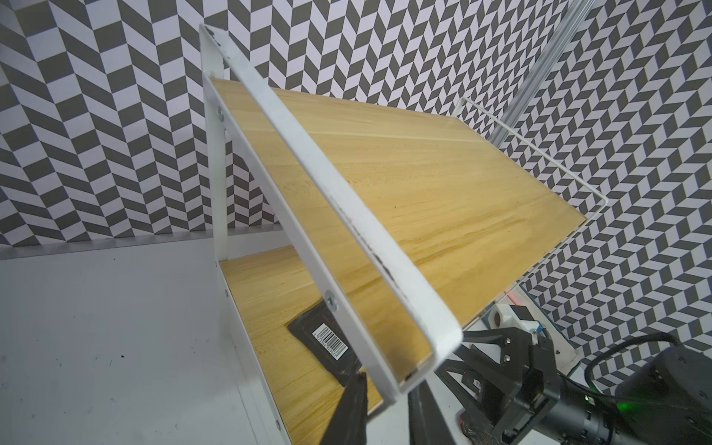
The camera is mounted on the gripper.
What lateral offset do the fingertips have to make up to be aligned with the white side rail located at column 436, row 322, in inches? 0.7 inches to the right
